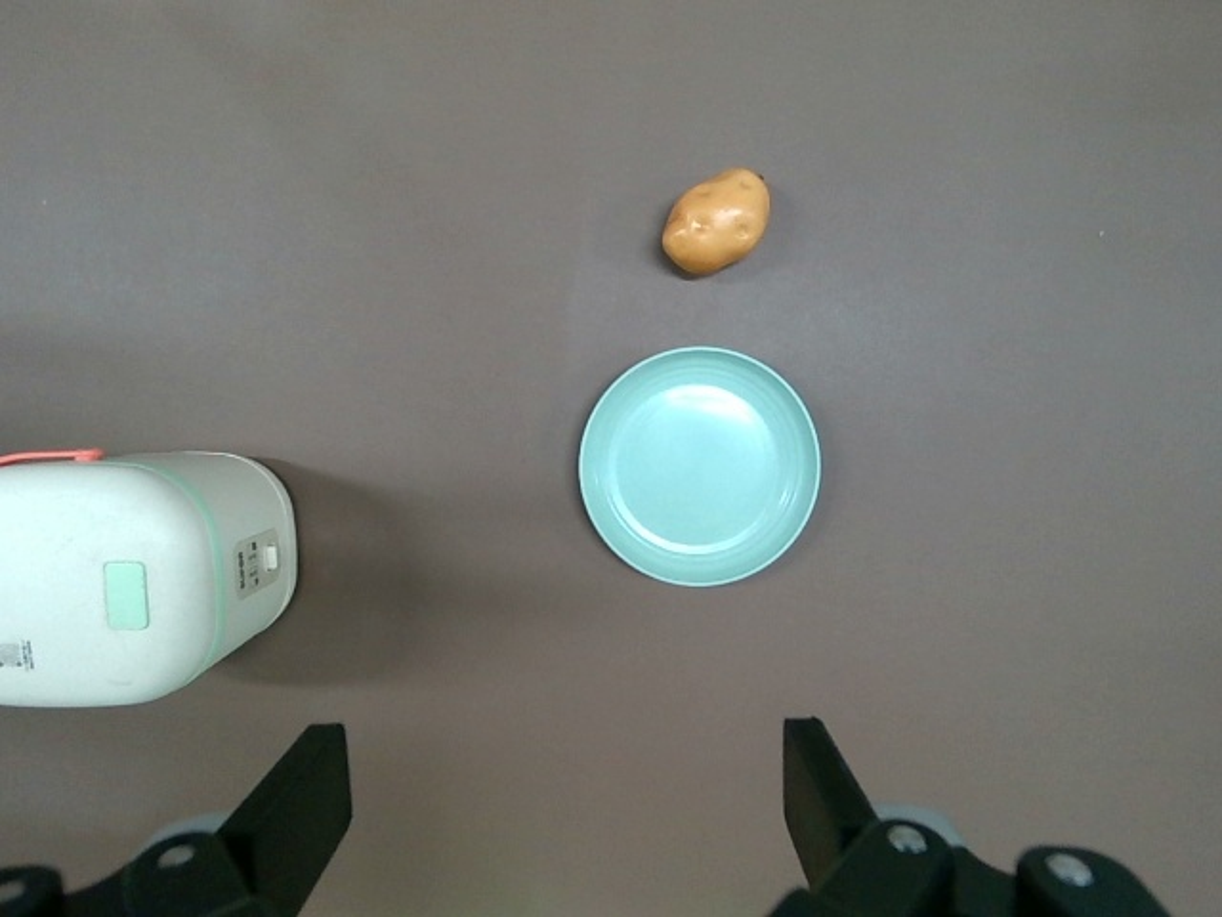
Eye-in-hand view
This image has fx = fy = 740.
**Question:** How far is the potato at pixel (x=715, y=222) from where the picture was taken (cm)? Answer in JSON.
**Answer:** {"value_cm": 56.0}

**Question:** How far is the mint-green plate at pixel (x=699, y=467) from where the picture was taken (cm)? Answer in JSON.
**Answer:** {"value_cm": 62.2}

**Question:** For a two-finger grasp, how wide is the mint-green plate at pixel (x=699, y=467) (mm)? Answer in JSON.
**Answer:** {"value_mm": 199}

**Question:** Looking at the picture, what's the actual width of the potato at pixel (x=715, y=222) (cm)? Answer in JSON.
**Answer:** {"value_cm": 9.0}

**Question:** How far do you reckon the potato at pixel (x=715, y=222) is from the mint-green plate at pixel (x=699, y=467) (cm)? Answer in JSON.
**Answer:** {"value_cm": 19.7}

